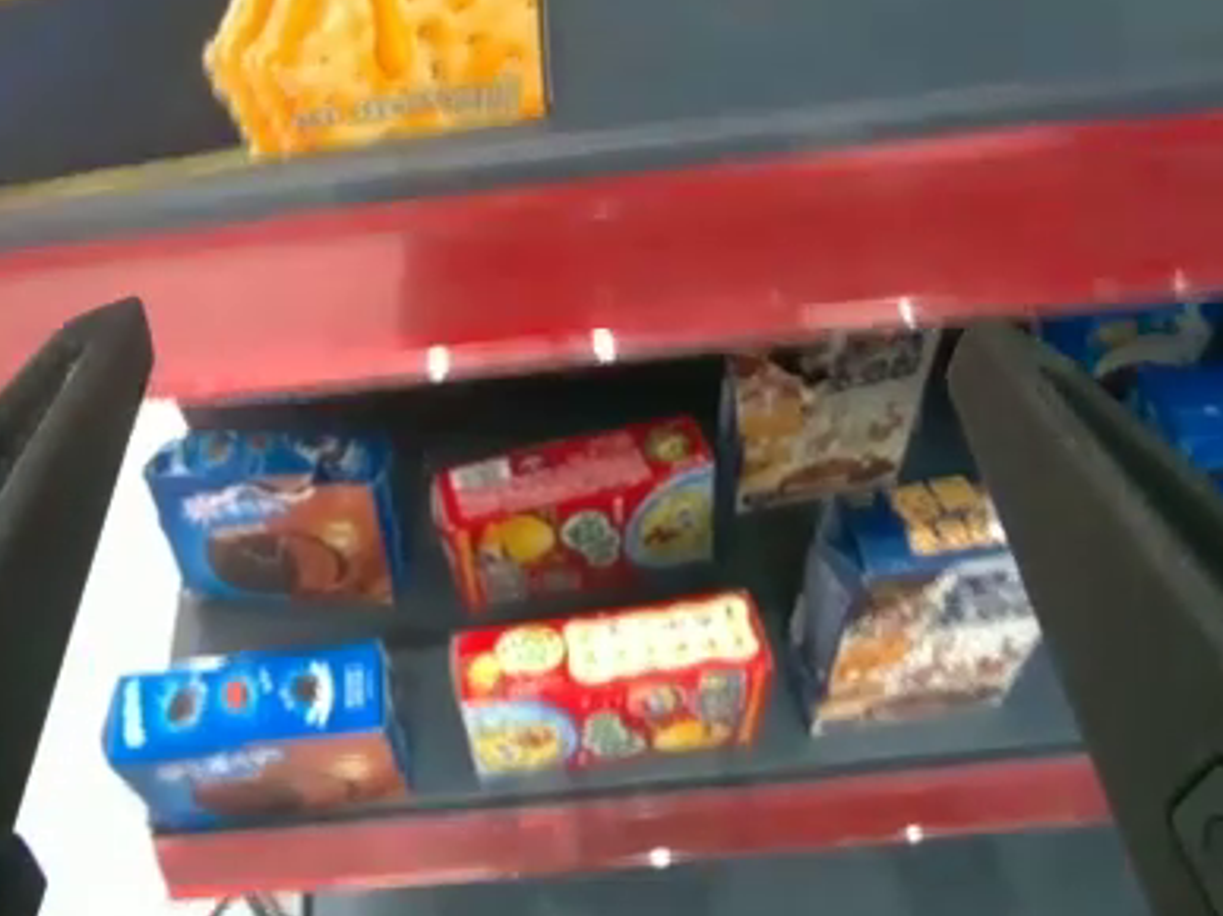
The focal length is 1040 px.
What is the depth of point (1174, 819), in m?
0.086
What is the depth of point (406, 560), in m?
0.596
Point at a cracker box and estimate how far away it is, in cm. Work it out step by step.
Position in the image: (589, 690)
Edge pixels: (461, 708), (768, 664)
Size in pixels = sqrt((768 - 461)^2 + (708 - 664)^2) = 310 px
True size ≈ 14.0 cm
Depth = focal length * true size / size in pixels = 1040 * 14.0 / 310 = 47.0 cm
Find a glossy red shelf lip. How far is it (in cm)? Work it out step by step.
Position in the image: (1019, 219)
Edge pixels: (508, 188), (527, 364)
Size in pixels = sqrt((527 - 508)^2 + (364 - 188)^2) = 177 px
True size ≈ 4.1 cm
Depth = focal length * true size / size in pixels = 1040 * 4.1 / 177 = 24.1 cm
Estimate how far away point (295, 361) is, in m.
0.241
